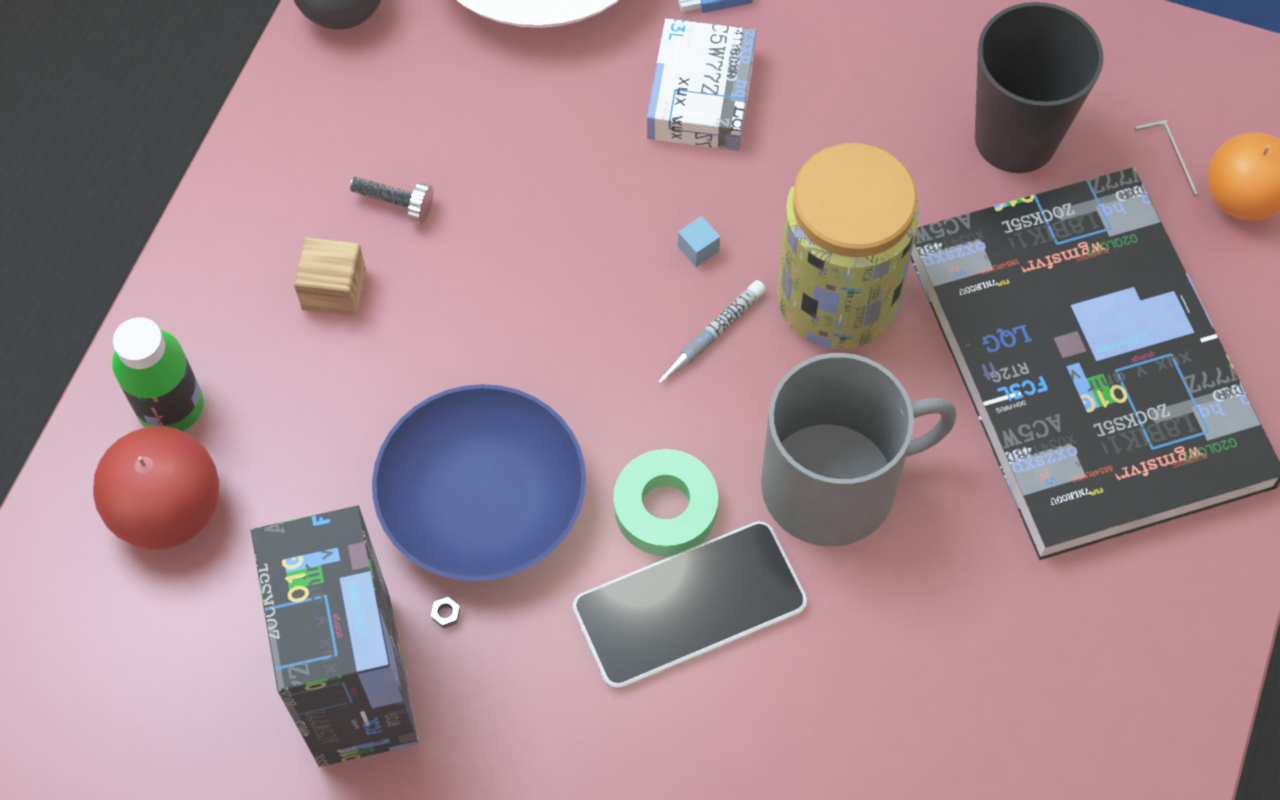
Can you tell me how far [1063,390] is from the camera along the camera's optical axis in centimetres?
135.2

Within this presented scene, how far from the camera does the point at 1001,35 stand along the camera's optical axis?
140.3cm

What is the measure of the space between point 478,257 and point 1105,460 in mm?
450

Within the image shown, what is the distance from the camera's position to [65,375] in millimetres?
2416

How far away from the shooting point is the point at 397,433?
1.334 meters

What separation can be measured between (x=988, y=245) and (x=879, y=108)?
0.146 m

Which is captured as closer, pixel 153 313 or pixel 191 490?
pixel 191 490

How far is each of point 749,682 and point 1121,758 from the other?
9.28 inches

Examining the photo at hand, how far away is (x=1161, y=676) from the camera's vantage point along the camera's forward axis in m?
1.289

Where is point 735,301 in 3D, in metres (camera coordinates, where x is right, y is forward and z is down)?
(0.066, 1.398, -0.068)

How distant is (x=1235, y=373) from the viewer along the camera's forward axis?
1.357 meters

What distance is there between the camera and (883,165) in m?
1.293

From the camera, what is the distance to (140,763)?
1.269 meters

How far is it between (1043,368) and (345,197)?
503mm

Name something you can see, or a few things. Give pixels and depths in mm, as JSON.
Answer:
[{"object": "bottle", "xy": [156, 376], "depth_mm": 1303}, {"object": "pen", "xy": [716, 327], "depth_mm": 1388}]

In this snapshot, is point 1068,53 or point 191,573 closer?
point 191,573

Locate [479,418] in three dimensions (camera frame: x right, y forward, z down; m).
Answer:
(-0.107, 1.356, 0.012)

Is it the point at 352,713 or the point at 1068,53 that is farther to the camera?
the point at 1068,53
